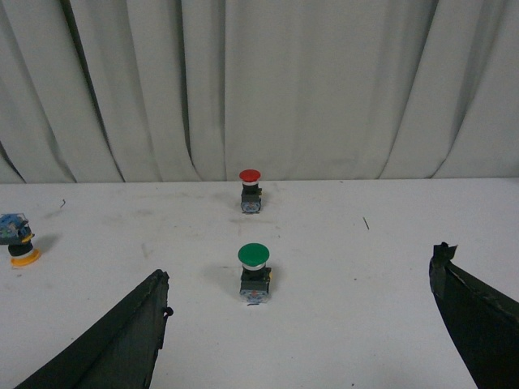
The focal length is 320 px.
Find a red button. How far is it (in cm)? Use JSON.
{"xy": [249, 176], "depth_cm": 56.8}
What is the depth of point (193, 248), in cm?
51.6
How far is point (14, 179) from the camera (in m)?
0.707
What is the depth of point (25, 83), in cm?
57.6
